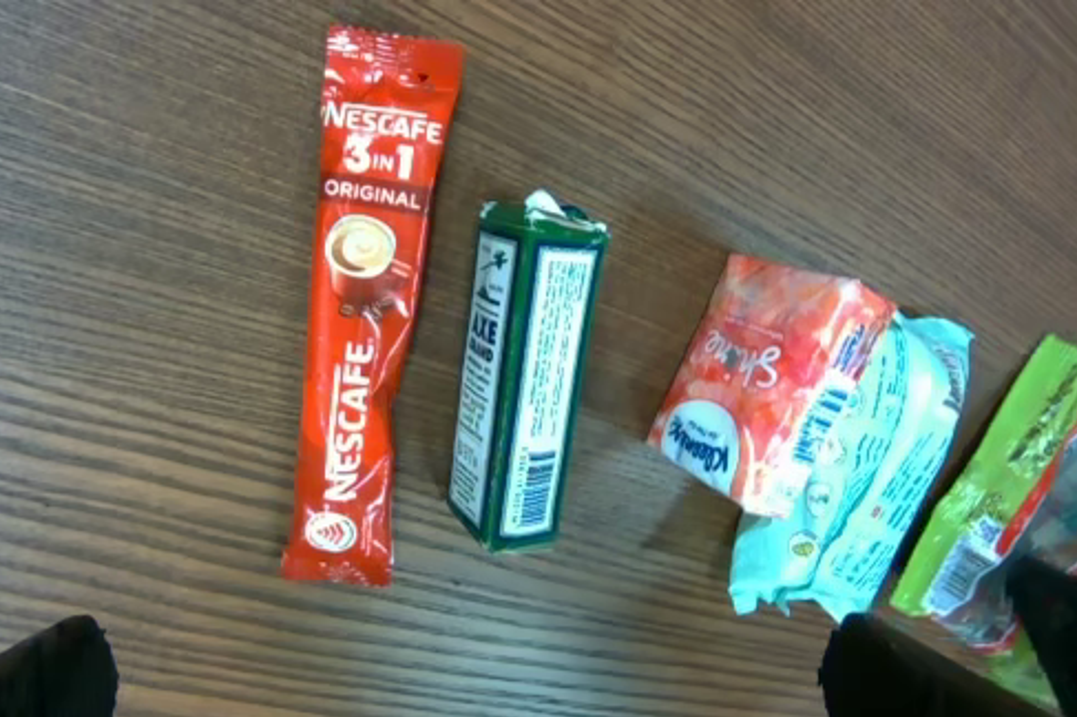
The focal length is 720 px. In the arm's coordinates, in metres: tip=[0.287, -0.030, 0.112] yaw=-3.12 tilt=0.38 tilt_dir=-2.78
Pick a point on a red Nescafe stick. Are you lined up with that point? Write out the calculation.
Red Nescafe stick: at (363, 310)
Spot straight below the gripper: (321, 392)
Offset right in the picture ≈ 0.012 m
Offset up in the picture ≈ 0.022 m
Picture right, in the arm's axes = (cos(yaw), sin(yaw)) = (cos(-3.12), sin(-3.12)) = (-1.000, -0.022)
Picture up, in the arm's axes = (-sin(yaw), cos(yaw)) = (0.022, -1.000)
Move = offset right · picture right + offset up · picture up = 0.012 · (-1.000, -0.022) + 0.022 · (0.022, -1.000) = (-0.012, -0.022) m
New position = tip + move = (0.287, -0.030) + (-0.012, -0.022) = (0.275, -0.052) m
Distance to move = √((-0.012)² + (-0.022)²) = 0.025 m
Lined up (within 0.02 m)? 0.025 ≥ 0.02, so no
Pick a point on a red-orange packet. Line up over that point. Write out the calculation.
Red-orange packet: at (770, 388)
Spot straight below the gripper: (321, 392)
Offset right in the picture ≈ 0.127 m
Offset up in the picture ≈ -0.003 m
Picture right, in the arm's axes = (cos(yaw), sin(yaw)) = (cos(-3.12), sin(-3.12)) = (-1.000, -0.022)
Picture up, in the arm's axes = (-sin(yaw), cos(yaw)) = (0.022, -1.000)
Move = offset right · picture right + offset up · picture up = 0.127 · (-1.000, -0.022) + (-0.003) · (0.022, -1.000) = (-0.127, 0.000) m
New position = tip + move = (0.287, -0.030) + (-0.127, 0.000) = (0.160, -0.030) m
Distance to move = √((-0.127)² + 0.000²) = 0.127 m
Already lined up (within 0.02 m)? 0.127 ≥ 0.02, so no
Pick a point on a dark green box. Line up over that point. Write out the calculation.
Dark green box: at (520, 377)
Spot straight below the gripper: (321, 392)
Offset right in the picture ≈ 0.049 m
Offset up in the picture ≈ 0.006 m
Picture right, in the arm's axes = (cos(yaw), sin(yaw)) = (cos(-3.12), sin(-3.12)) = (-1.000, -0.022)
Picture up, in the arm's axes = (-sin(yaw), cos(yaw)) = (0.022, -1.000)
Move = offset right · picture right + offset up · picture up = 0.049 · (-1.000, -0.022) + 0.006 · (0.022, -1.000) = (-0.049, -0.007) m
New position = tip + move = (0.287, -0.030) + (-0.049, -0.007) = (0.238, -0.037) m
Distance to move = √((-0.049)² + (-0.007)²) = 0.049 m
Already lined up (within 0.02 m)? 0.049 ≥ 0.02, so no
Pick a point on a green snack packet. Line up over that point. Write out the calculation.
Green snack packet: at (1005, 496)
Spot straight below the gripper: (321, 392)
Offset right in the picture ≈ 0.306 m
Offset up in the picture ≈ -0.083 m
Picture right, in the arm's axes = (cos(yaw), sin(yaw)) = (cos(-3.12), sin(-3.12)) = (-1.000, -0.022)
Picture up, in the arm's axes = (-sin(yaw), cos(yaw)) = (0.022, -1.000)
Move = offset right · picture right + offset up · picture up = 0.306 · (-1.000, -0.022) + (-0.083) · (0.022, -1.000) = (-0.308, 0.076) m
New position = tip + move = (0.287, -0.030) + (-0.308, 0.076) = (-0.021, 0.046) m
Distance to move = √((-0.308)² + 0.076²) = 0.317 m
Already lined up (within 0.02 m)? 0.317 ≥ 0.02, so no
